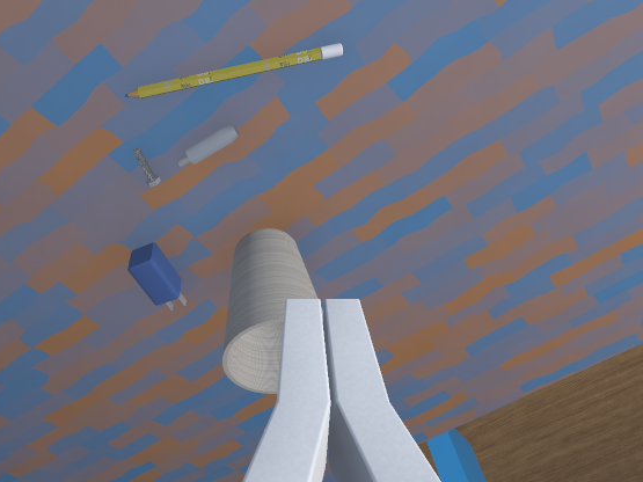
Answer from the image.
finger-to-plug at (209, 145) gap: 24.7 cm
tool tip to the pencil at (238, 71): 23.9 cm
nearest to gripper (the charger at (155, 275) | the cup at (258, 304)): the cup
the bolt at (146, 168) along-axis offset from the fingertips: 23.2 cm
